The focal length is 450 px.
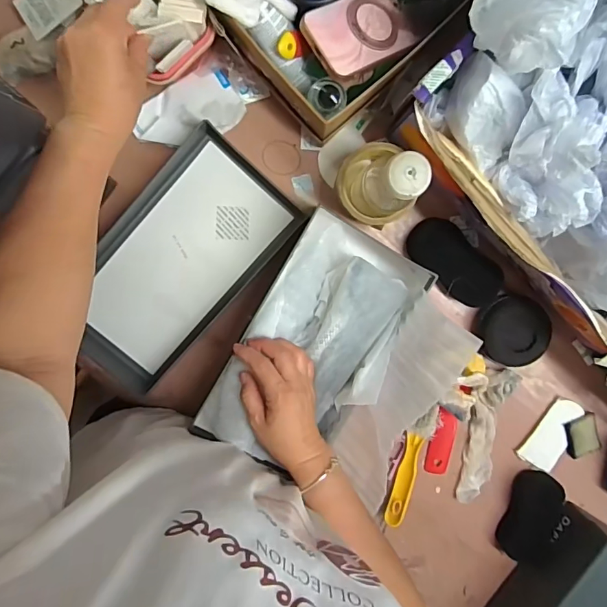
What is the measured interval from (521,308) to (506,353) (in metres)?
0.063

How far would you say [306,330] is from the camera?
553mm

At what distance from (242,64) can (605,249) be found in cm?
43.6

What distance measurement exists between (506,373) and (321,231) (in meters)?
0.311

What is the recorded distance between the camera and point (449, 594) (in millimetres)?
653

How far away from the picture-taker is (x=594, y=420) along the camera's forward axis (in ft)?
1.988

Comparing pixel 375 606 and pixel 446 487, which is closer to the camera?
pixel 375 606

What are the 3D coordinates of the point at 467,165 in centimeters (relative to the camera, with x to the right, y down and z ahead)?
(15.8, -13.3, 42.2)

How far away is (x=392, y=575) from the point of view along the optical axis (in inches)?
17.49

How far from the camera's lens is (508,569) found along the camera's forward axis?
0.649 m

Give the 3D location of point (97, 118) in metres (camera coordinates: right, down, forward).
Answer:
(-0.171, -0.156, 0.389)

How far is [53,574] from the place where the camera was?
19.9cm

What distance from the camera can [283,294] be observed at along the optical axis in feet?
1.685

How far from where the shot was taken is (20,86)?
53.7 cm

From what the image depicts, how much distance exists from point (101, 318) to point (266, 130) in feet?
1.008

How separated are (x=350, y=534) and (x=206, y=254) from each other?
35.9cm

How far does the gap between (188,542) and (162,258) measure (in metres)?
0.390

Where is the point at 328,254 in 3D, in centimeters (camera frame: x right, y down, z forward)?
(3.1, -5.9, 53.3)

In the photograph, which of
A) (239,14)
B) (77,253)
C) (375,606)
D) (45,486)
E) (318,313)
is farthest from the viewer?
(318,313)

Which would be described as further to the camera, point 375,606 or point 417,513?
point 417,513

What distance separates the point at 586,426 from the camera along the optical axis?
604 millimetres

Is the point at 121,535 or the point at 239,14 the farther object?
the point at 239,14

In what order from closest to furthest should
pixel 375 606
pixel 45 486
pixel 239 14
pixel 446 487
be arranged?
pixel 45 486
pixel 375 606
pixel 239 14
pixel 446 487
